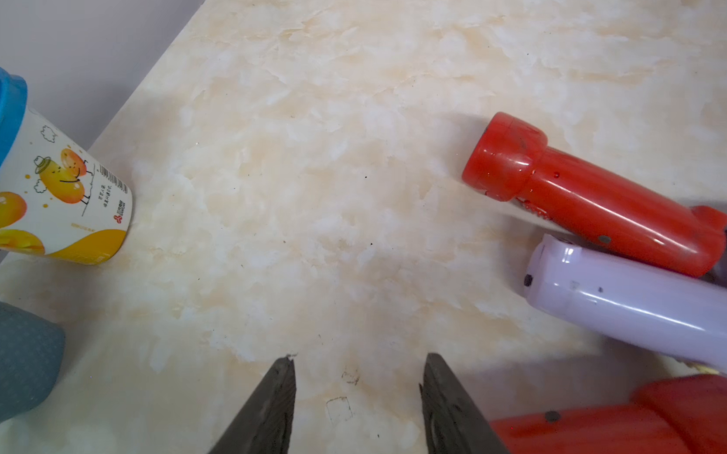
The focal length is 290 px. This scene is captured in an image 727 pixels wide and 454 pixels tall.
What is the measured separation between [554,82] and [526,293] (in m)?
0.161

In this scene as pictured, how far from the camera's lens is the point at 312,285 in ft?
0.615

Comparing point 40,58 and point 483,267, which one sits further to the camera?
point 40,58

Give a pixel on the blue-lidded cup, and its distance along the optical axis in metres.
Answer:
(45,194), 0.158 metres

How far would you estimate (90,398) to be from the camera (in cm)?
17.6

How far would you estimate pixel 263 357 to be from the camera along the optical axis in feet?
0.574

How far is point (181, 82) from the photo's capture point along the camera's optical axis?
274 millimetres

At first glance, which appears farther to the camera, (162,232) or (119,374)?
(162,232)

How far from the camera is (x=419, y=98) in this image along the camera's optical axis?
234mm

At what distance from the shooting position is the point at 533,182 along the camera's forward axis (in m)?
0.166

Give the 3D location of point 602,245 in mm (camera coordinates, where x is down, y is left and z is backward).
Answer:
(9, -131, -166)

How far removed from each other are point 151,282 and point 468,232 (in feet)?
0.711

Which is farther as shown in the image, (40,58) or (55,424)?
(40,58)

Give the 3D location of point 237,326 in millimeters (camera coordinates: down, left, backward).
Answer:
(57, 79, -183)

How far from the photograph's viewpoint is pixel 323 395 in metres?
0.165

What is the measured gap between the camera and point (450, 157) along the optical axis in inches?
8.30

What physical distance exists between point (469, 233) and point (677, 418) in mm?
108

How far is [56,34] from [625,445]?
1.595 ft
